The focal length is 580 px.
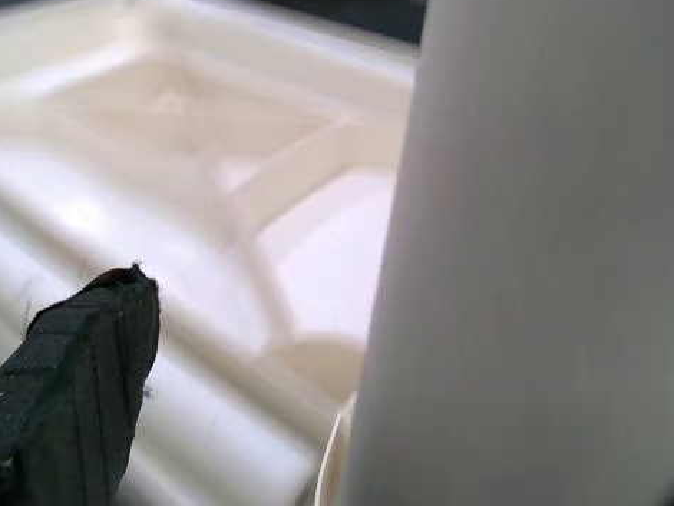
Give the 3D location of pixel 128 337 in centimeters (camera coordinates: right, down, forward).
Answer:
(-3.2, 1.3, 8.7)

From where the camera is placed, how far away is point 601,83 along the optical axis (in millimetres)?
58

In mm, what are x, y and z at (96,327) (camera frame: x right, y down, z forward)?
(-32, 10, 77)

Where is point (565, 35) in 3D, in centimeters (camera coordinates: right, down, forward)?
(2.3, -2.2, 5.9)

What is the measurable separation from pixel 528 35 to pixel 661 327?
3.3cm

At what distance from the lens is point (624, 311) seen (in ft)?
0.207

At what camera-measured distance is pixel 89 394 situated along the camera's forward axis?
0.072m

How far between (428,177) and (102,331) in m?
0.047

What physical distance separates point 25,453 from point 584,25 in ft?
0.232

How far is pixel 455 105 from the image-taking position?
0.208 feet

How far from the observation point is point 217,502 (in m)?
0.128

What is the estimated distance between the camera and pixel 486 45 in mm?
62

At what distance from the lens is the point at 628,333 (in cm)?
6.4

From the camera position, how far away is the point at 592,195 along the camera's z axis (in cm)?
6.3

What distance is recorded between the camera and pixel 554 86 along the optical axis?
6.1 cm

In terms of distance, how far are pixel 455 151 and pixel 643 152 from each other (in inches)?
0.71

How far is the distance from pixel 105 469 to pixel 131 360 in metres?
0.016
